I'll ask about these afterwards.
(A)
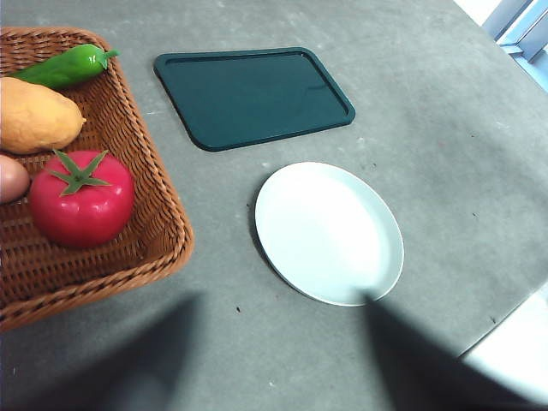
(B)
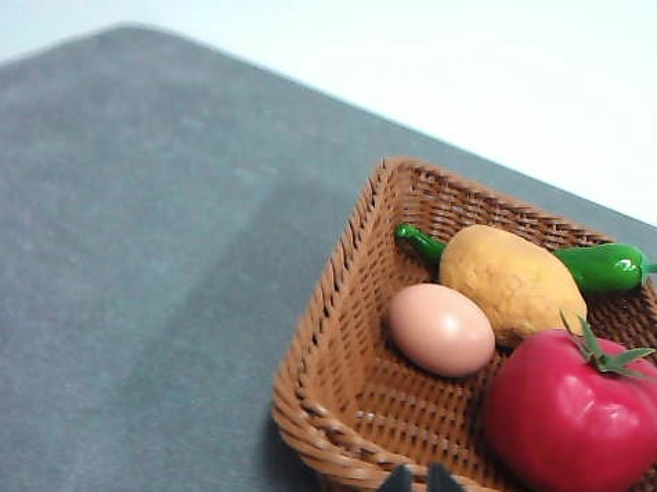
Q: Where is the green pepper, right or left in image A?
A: left
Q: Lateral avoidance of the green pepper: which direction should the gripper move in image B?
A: left
